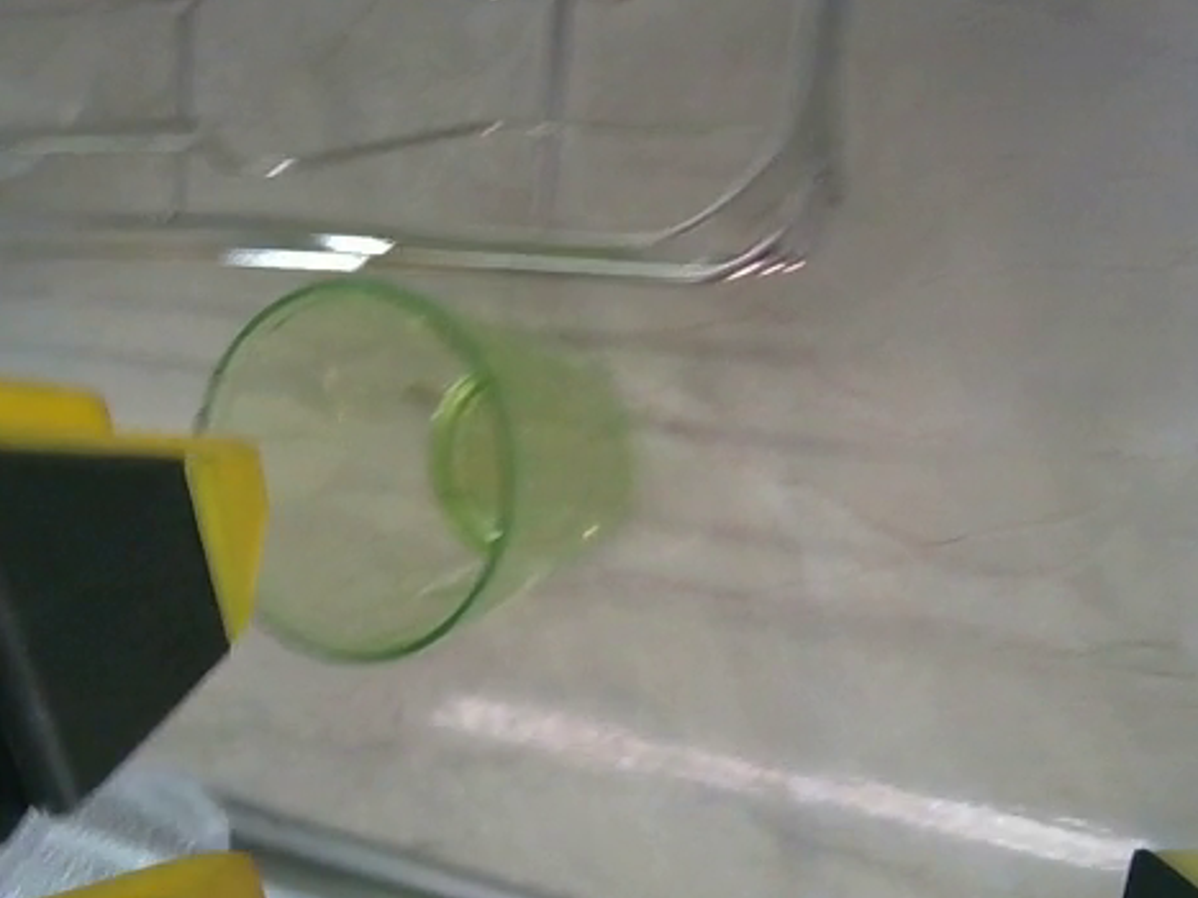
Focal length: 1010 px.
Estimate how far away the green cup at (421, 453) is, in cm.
28.1
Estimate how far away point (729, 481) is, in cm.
24.8
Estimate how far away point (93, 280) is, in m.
0.313
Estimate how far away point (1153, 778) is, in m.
0.221
